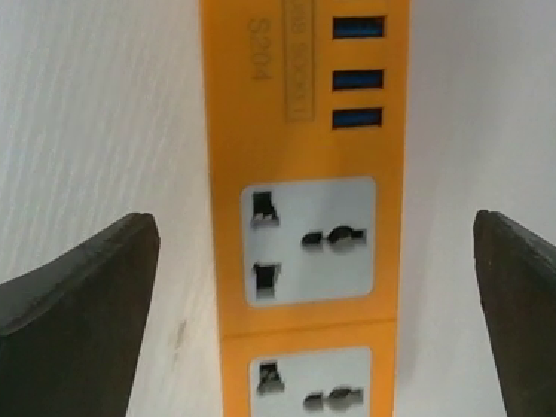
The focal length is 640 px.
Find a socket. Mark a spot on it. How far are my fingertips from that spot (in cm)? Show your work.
Where the fingertips would meet: at (312, 223), depth ≈ 15.0 cm
Socket: at (306, 252), depth ≈ 16.9 cm
Ahead = object depth - fingertip depth = 16.9 - 15.0 = 1.9 cm
Right of the fingertips ≈ -0.2 cm
Down from the fingertips ≈ 1.0 cm
Distance = √(ahead² + right² + down²) = √(1.9² + (-0.2)² + 1.0²) = 2.2 cm
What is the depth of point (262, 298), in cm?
17.0
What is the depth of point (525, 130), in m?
0.203
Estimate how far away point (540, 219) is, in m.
0.215
